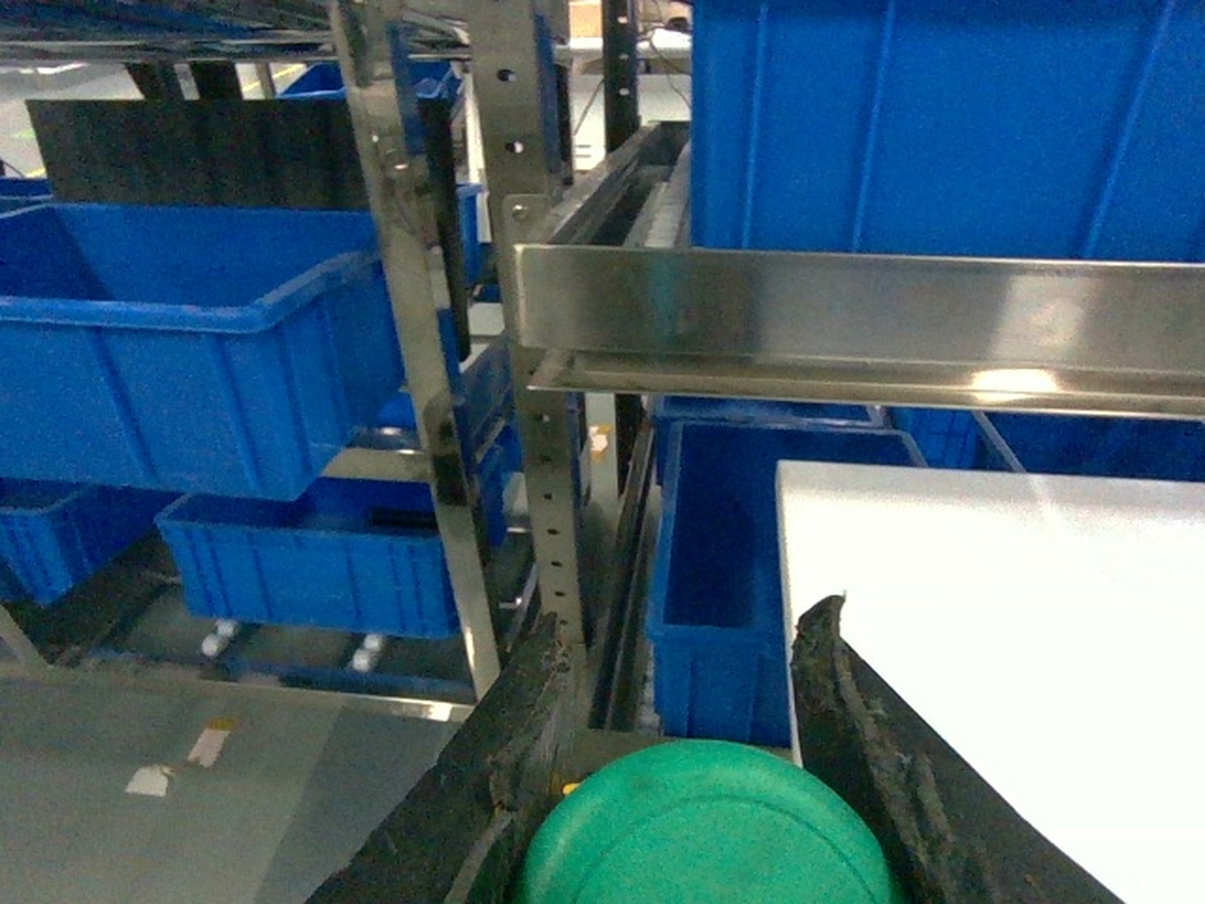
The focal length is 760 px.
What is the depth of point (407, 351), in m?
0.651
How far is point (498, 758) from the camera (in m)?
0.069
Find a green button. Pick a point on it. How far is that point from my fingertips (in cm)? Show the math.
Where the fingertips would meet: at (682, 631), depth ~ 10.1 cm
Green button: at (708, 831), depth ~ 6.8 cm
Ahead = object depth - fingertip depth = 6.8 - 10.1 = -3.3 cm
Right of the fingertips ~ 0.0 cm
Down from the fingertips ~ 1.1 cm
Straight-line distance = sqrt(ahead**2 + right**2 + down**2) = sqrt((-3.3)**2 + 0.0**2 + 1.1**2) = 3.5 cm
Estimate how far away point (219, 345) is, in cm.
55.2
